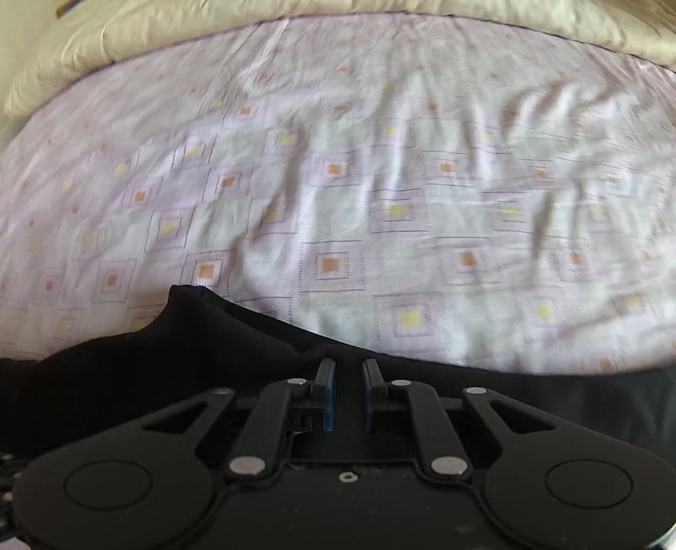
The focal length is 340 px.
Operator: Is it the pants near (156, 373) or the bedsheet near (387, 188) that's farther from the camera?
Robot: bedsheet
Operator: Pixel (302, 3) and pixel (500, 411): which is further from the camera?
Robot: pixel (302, 3)
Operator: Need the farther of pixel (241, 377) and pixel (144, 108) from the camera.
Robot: pixel (144, 108)
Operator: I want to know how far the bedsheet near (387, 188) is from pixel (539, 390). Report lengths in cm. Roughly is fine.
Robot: 17
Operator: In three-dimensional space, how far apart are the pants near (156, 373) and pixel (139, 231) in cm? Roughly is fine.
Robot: 14
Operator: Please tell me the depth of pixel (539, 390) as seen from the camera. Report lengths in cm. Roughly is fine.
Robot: 14
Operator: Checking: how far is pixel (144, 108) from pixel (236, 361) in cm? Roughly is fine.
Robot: 36
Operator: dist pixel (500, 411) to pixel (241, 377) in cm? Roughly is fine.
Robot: 12
